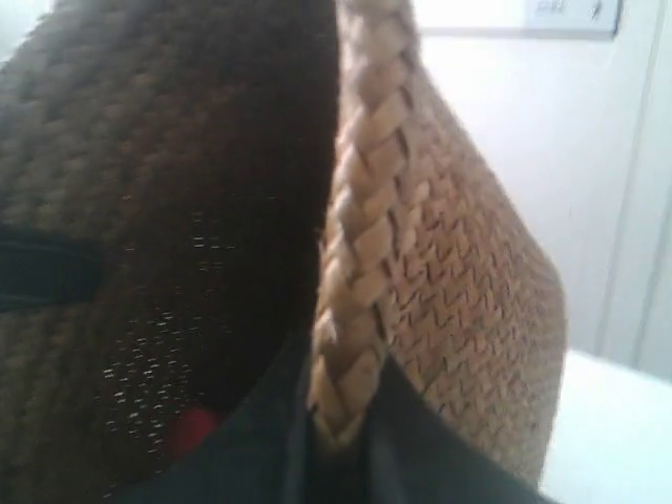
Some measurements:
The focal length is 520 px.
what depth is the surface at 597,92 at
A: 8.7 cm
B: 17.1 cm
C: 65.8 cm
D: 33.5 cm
C

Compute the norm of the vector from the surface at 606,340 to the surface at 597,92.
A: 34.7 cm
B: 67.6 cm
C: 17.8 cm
A

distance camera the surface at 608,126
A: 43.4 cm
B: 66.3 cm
B

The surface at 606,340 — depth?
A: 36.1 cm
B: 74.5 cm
B

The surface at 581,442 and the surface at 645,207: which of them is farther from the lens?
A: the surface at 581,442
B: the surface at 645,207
B

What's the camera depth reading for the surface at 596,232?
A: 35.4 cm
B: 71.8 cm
B

